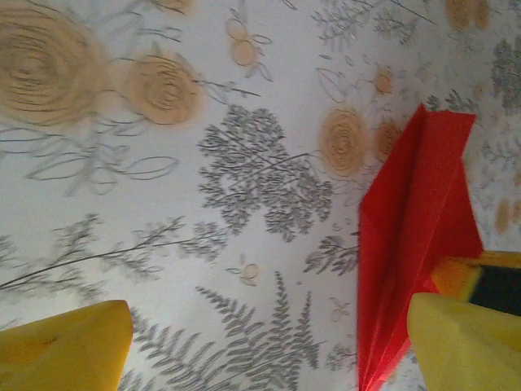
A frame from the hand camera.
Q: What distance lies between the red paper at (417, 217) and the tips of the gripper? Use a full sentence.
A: From the fingertips, the distance to the red paper comes to 150 millimeters.
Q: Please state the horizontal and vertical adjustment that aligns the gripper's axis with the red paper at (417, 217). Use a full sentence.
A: To line the gripper up with the red paper at (417, 217) in its own frame, it should move 98 millimeters to the right and 31 millimeters down.
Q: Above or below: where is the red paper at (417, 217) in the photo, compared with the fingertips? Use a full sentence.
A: In the photo, the red paper at (417, 217) is above the fingertips.
